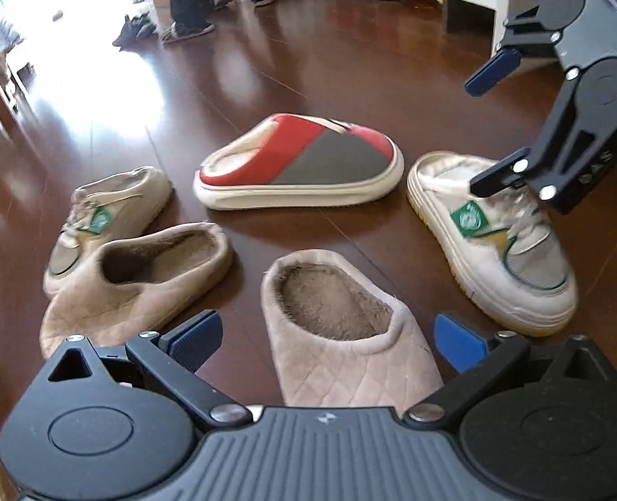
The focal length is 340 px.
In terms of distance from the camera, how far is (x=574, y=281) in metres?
0.230

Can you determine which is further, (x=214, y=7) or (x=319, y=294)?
(x=214, y=7)

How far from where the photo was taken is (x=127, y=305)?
316 millimetres

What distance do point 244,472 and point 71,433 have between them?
1.48 inches

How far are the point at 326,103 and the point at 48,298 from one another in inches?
21.22

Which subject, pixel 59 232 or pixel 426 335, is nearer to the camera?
pixel 426 335

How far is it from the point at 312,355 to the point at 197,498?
0.208 meters

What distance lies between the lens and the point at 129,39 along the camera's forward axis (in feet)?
4.151

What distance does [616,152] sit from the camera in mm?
99

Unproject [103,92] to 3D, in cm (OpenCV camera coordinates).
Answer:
(-67.8, -50.2, 86.6)

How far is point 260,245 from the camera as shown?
37.4cm

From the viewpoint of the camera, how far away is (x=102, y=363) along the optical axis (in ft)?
0.257

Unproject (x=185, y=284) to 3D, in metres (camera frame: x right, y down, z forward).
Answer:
(-0.123, 0.034, 0.325)

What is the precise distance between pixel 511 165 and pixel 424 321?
0.560 ft

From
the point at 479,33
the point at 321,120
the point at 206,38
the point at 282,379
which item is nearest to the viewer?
the point at 282,379

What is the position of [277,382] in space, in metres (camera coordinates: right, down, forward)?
(-0.028, 0.115, 0.280)

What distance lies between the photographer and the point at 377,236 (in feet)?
1.163

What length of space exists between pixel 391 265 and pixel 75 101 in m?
1.197

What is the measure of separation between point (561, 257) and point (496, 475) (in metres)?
0.279

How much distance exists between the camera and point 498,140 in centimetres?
42.2

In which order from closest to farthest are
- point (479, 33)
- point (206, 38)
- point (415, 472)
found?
point (415, 472), point (479, 33), point (206, 38)

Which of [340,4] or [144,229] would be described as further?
[340,4]

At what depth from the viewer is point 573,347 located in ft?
0.243
